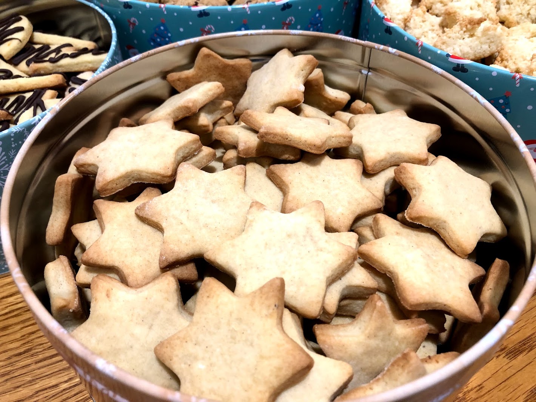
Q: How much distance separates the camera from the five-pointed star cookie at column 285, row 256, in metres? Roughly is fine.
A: ~0.28 metres
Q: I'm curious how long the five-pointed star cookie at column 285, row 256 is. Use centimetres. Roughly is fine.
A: ~6 centimetres
